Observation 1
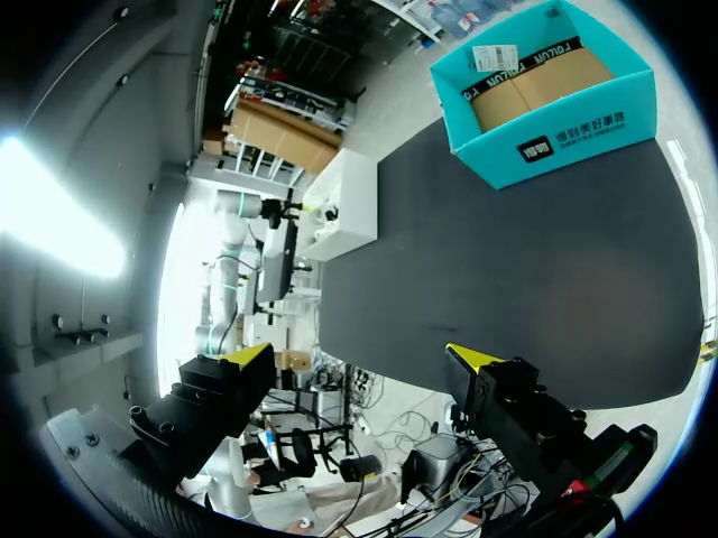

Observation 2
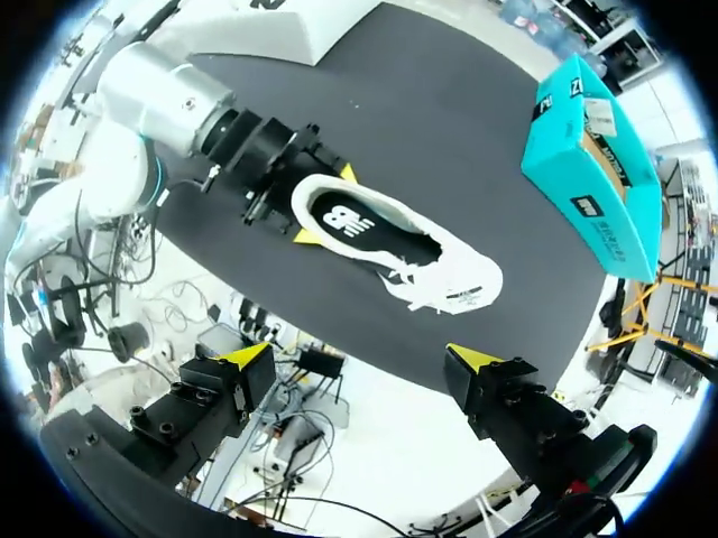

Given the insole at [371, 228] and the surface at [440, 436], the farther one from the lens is the surface at [440, 436].
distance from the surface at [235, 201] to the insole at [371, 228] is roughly 0.7 feet
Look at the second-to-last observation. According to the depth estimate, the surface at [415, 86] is 6.5 feet from the camera.
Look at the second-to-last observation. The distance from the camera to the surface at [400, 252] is 2.1 feet.
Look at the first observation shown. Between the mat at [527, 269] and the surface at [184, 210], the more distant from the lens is the surface at [184, 210].
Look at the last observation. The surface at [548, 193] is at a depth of 1.0 feet.
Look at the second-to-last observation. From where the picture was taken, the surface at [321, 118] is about 10.1 feet away.
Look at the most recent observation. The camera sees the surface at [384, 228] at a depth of 1.0 feet.
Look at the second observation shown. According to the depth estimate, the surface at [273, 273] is 1.1 feet from the camera.
